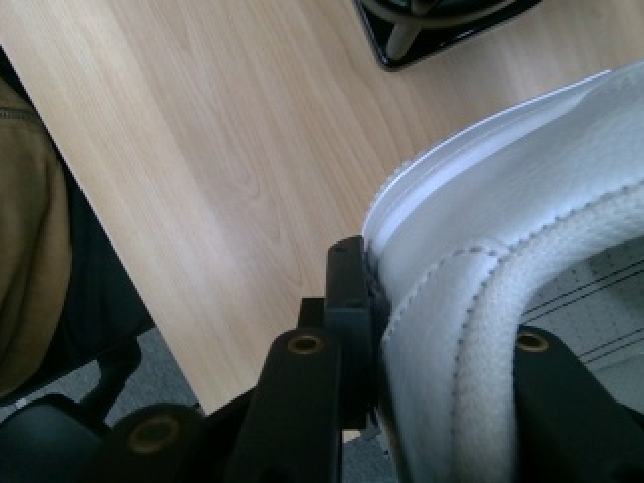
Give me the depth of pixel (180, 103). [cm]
About 33.9 centimetres
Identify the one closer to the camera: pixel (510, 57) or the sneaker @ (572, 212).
The sneaker @ (572, 212)
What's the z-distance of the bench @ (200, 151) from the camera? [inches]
About 13.5 inches
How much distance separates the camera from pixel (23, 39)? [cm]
About 33.7 centimetres
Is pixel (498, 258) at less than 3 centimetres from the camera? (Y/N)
N
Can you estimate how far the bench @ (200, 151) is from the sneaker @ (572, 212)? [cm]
About 31.7 centimetres
